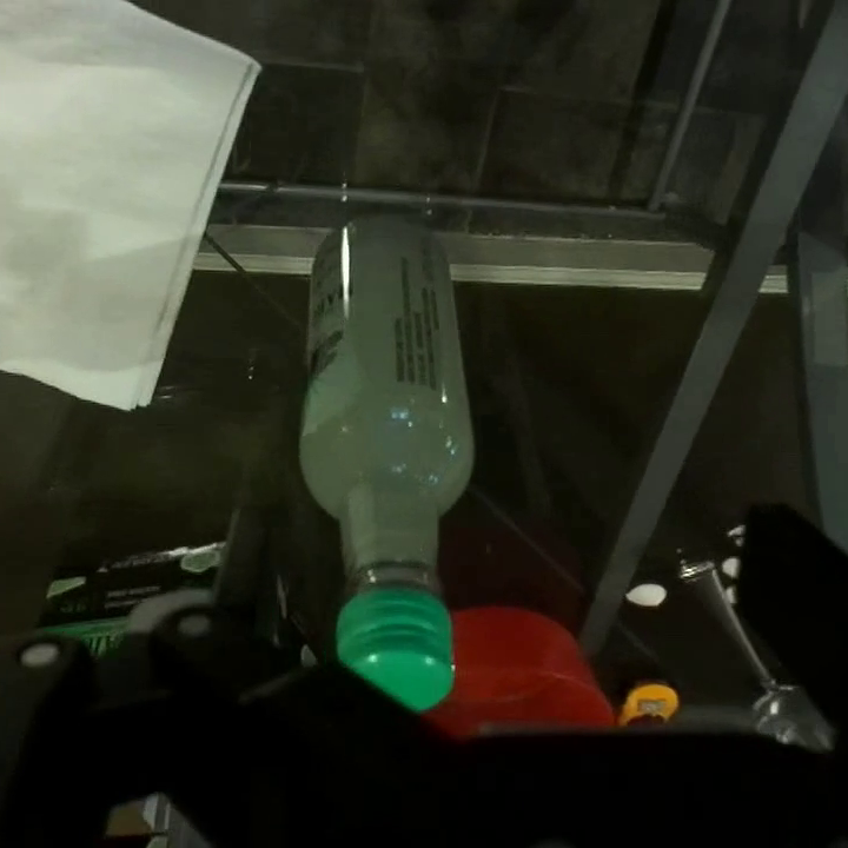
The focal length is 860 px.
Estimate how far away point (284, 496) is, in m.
0.405
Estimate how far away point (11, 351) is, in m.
0.324
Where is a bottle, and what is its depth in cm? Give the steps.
Location: (384, 443)
Opposite edges: (301, 457), (470, 469)
Apparent span = √((470 − 301)² + (469 − 457)²) = 169 px
Real span ≈ 4.5 cm
Depth = focal length × real span ÷ apparent span = 860 × 4.5 ÷ 169 = 22.9 cm
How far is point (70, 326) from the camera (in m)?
0.315
